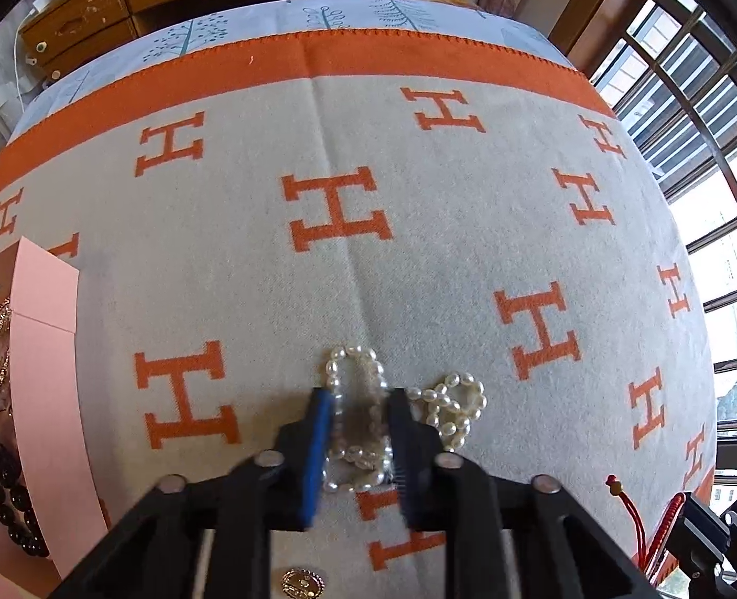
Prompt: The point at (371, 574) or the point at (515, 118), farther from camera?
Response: The point at (515, 118)

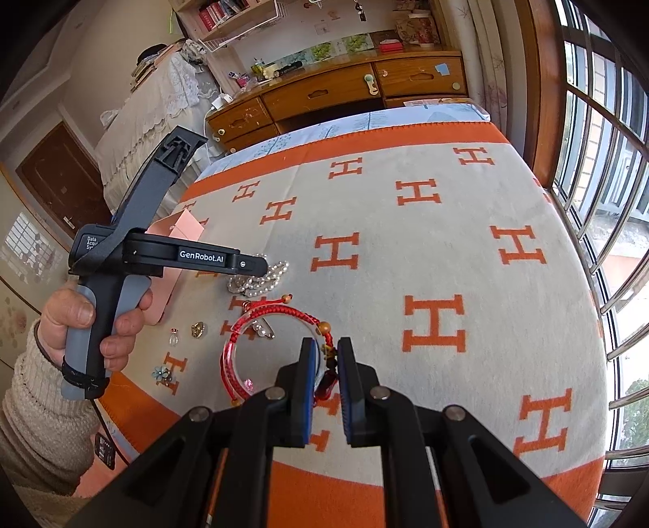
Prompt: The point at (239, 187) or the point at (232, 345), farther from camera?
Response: The point at (239, 187)

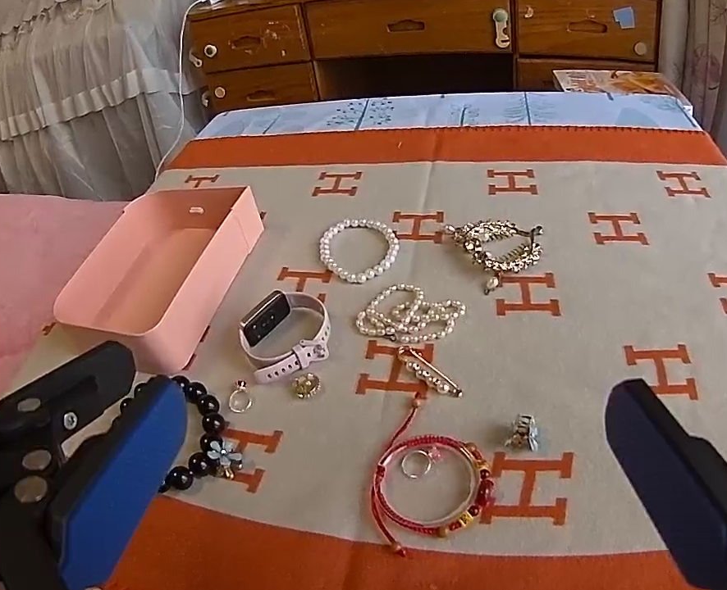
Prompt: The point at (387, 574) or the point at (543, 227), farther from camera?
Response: The point at (543, 227)

